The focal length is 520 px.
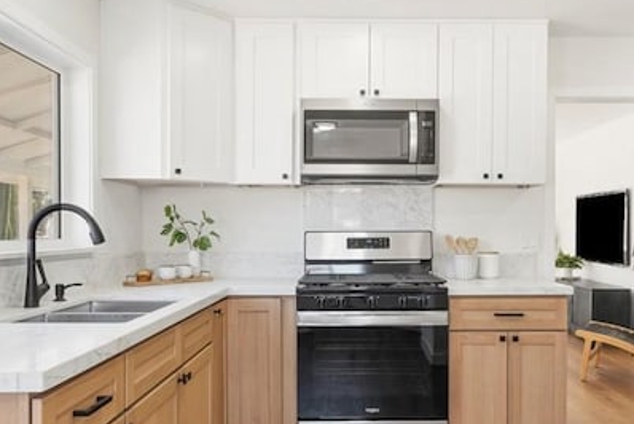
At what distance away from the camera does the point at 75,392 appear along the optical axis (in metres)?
1.25

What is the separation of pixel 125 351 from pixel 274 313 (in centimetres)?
123

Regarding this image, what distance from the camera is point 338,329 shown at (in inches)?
103

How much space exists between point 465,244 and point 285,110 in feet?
4.39

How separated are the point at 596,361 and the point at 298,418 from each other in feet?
9.73

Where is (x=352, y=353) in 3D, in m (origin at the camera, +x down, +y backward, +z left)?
(0.72, -2.60, -0.19)

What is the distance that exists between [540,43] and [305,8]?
1354 mm

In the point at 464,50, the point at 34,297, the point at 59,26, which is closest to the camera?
the point at 34,297

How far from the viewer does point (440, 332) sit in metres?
2.58

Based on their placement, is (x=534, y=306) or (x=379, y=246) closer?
(x=534, y=306)

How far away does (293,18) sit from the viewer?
3.04 m

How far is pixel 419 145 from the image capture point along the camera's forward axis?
286cm

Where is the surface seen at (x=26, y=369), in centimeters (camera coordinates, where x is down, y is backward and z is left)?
(33, -112, 61)

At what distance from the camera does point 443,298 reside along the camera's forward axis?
2.59 m

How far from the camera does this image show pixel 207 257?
130 inches

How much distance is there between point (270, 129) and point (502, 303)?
5.28 ft

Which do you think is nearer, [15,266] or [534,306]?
[15,266]

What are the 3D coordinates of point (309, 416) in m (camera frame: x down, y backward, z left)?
(1.05, -2.62, 0.03)

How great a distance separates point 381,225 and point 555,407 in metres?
1.41

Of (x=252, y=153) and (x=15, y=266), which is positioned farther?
(x=252, y=153)

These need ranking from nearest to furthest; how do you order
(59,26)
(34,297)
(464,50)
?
(34,297), (59,26), (464,50)

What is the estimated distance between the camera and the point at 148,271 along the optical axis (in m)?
2.97

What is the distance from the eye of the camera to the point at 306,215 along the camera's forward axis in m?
3.28
